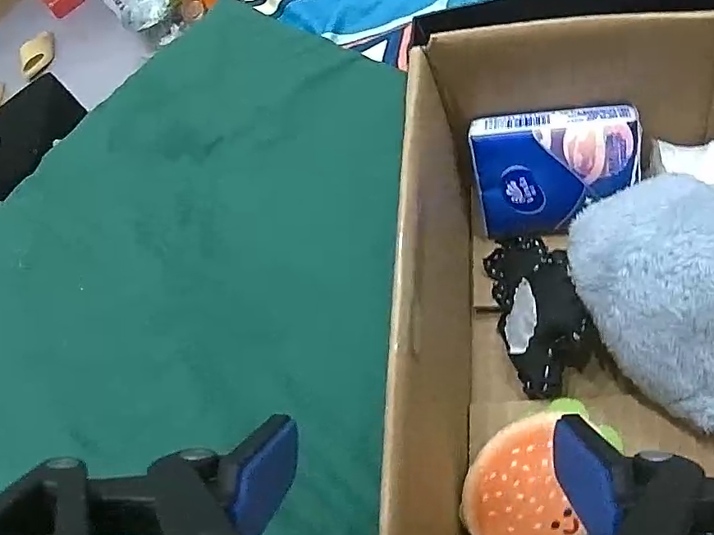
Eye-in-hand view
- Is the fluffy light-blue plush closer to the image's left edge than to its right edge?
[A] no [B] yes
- A
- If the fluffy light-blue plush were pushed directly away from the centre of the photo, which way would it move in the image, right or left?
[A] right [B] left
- A
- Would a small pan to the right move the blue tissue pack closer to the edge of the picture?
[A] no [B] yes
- A
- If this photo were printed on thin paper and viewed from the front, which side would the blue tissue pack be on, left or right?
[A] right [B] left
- A
